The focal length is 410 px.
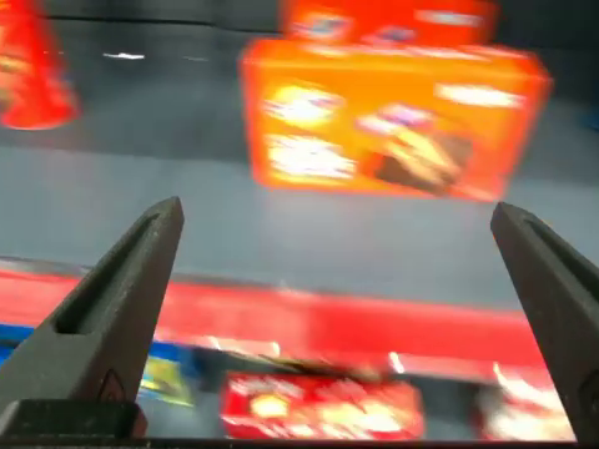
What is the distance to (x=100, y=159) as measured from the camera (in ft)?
1.166

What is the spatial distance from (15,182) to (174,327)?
19.2 centimetres

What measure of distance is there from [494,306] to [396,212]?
0.307ft

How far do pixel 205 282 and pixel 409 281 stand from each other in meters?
0.127

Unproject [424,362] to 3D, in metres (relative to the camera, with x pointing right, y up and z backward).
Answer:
(0.079, -0.086, -0.251)

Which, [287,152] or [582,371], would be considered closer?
[582,371]

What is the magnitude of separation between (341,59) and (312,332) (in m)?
0.170

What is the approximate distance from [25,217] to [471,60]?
1.076ft

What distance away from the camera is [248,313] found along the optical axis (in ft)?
0.828

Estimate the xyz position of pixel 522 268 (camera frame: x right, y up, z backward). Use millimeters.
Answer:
(58, -12, -104)

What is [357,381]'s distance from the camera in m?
0.510

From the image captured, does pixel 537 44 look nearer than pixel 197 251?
No

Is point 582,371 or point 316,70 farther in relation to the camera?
point 316,70

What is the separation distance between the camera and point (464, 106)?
254mm

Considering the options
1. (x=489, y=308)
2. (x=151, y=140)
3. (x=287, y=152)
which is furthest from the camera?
(x=151, y=140)

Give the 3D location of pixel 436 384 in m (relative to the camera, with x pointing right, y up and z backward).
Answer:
(0.205, -0.240, -0.601)

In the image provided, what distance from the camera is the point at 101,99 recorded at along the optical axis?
43.0cm

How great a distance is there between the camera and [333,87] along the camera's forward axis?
258mm

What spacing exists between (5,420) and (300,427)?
0.473 metres

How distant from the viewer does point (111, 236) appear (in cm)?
28.8

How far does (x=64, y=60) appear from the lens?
1.598 ft

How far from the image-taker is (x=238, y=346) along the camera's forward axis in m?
0.266

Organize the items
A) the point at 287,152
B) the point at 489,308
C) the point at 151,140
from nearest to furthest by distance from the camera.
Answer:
the point at 489,308, the point at 287,152, the point at 151,140
